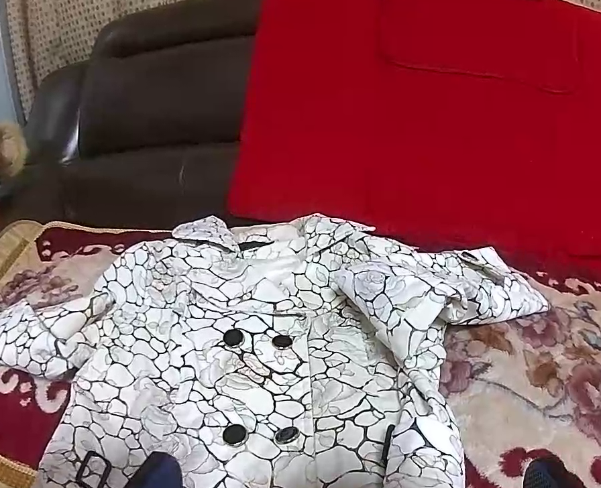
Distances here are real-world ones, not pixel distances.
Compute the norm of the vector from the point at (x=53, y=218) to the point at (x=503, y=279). Roughly 91.9 cm in a straight line.
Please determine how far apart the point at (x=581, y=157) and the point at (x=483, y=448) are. Roughly 56.8 cm in a straight line.
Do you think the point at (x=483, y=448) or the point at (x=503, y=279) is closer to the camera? Going with the point at (x=483, y=448).
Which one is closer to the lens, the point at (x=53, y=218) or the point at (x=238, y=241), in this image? That would be the point at (x=238, y=241).
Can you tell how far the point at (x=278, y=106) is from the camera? Looks like 71.6 cm.
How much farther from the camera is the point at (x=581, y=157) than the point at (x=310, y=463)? The point at (x=581, y=157) sits 28.9 cm further back.
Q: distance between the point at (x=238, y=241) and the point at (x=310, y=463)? Approximately 36.7 cm.
